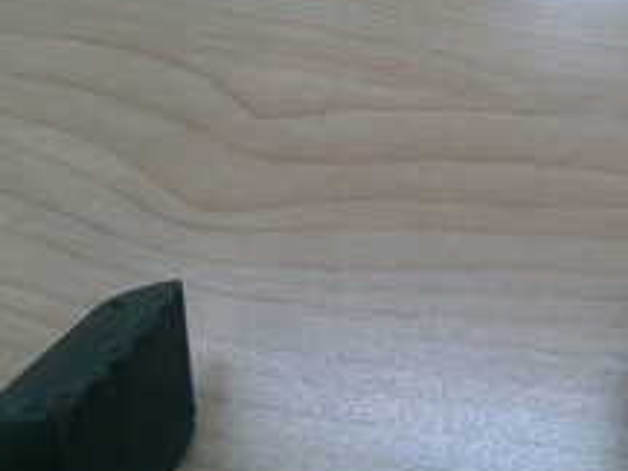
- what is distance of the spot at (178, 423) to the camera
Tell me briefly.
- Around 8.8 centimeters.
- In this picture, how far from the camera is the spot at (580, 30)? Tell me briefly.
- The depth is 14.4 centimeters.
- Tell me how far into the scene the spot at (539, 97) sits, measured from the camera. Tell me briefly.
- Roughly 13.5 centimeters from the viewpoint.
